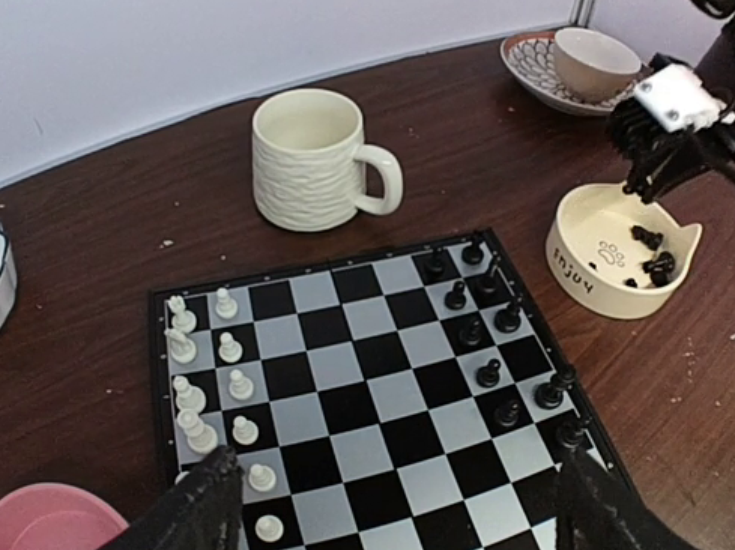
Operator: Is the pink bowl at pixel 45,522 leftwards compared to the claw? Reply YES or NO.
Robot: YES
Operator: Could you tell me how far to the left or right the black pawn at pixel 487,376 is from the fingers in inches?
Robot: Right: 2.3 inches
Operator: If the gripper were to line up with the white cat-ear bowl at pixel 589,230, would it shift left or right?
Robot: Right
Operator: Looking at the image, how far left or right of the fingertips is the board at pixel 390,454 in inches?
Robot: Left: 0.2 inches
Operator: Up or down relative to the camera picture to get the arm pointing at the pink bowl at pixel 45,522?
Robot: Down
